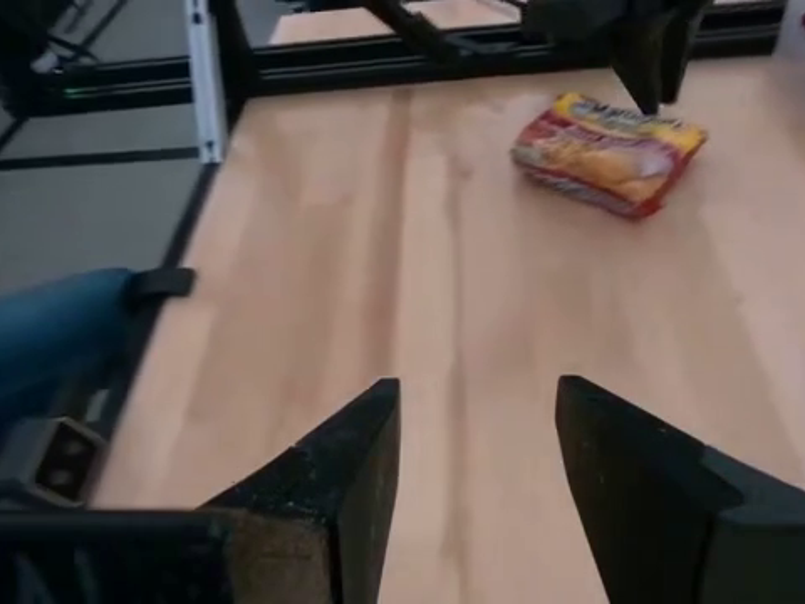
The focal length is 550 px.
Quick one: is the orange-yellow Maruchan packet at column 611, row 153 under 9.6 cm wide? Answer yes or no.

no

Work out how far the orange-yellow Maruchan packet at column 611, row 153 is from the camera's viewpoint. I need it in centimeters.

41.1 cm

